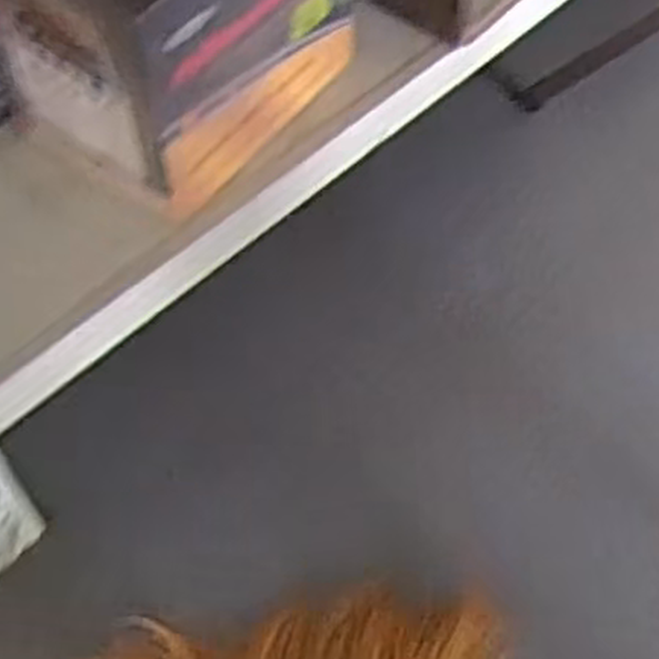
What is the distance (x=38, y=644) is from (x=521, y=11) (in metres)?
0.807

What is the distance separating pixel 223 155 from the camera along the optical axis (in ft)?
2.968

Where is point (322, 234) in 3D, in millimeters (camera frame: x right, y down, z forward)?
(-8, -116, 1236)

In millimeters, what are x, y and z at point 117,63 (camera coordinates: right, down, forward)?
(-158, -199, 759)

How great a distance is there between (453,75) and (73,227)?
418 millimetres

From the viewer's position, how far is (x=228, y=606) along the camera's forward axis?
1.075m

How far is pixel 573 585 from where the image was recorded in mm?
1088

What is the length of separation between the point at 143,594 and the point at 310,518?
0.199 meters

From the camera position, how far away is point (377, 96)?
1.004m

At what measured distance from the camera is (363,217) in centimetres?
125.1

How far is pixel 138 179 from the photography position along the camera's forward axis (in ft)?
2.877

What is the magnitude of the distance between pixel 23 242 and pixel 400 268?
0.483m

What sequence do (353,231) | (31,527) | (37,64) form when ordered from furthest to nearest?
(353,231)
(31,527)
(37,64)

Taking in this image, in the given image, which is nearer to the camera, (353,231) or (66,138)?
(66,138)

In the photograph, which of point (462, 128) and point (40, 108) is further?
point (462, 128)

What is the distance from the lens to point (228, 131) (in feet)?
2.930

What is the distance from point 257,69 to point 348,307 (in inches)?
17.36

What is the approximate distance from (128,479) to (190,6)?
55.0 centimetres

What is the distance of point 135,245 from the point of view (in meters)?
0.873

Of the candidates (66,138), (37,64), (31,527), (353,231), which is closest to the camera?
(37,64)

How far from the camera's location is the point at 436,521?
1139mm

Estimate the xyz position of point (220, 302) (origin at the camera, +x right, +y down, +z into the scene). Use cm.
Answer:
(-12.7, -3.3, 121.4)
